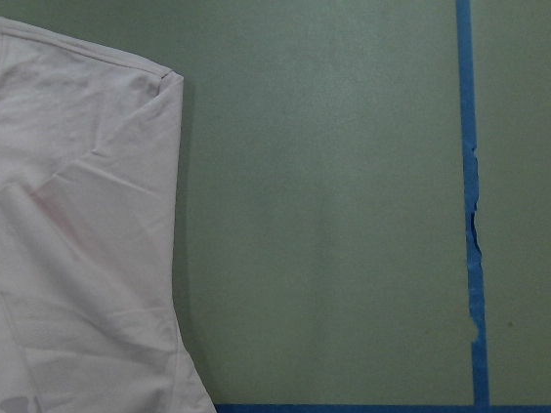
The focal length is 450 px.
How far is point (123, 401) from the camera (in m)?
0.294
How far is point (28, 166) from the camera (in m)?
0.320
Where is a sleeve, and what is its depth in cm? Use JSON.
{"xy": [76, 246], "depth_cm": 31.2}
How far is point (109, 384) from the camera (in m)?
0.296
